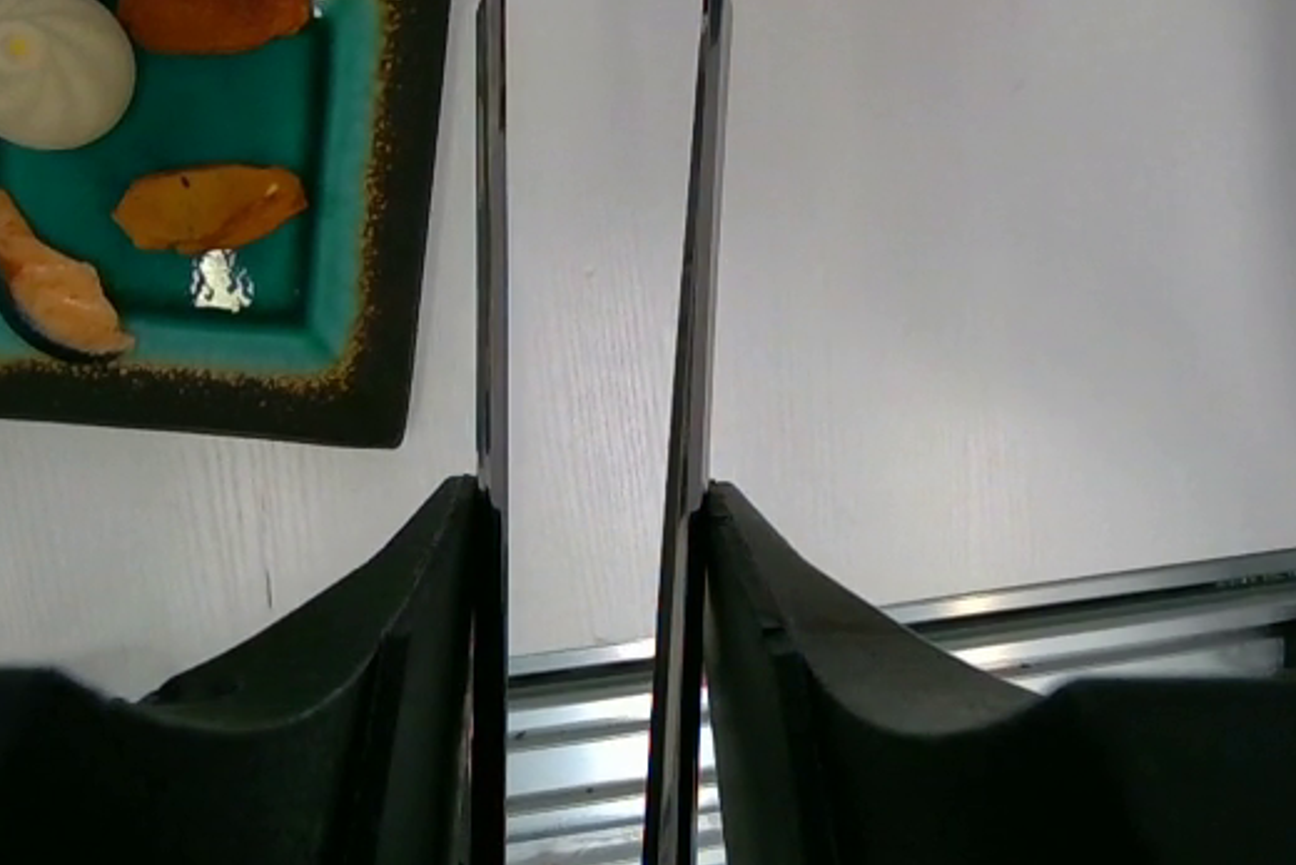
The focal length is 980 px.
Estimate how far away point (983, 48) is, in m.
0.427
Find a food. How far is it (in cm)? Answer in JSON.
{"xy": [190, 6], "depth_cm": 35.1}
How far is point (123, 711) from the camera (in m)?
0.040
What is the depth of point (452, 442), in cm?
40.7
